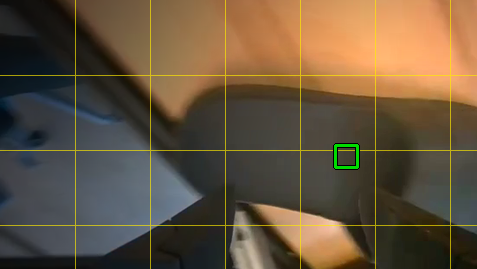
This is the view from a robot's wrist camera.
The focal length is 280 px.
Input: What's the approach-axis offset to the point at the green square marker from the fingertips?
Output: Approx. 5.6 cm.
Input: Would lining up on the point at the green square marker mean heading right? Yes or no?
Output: Yes.
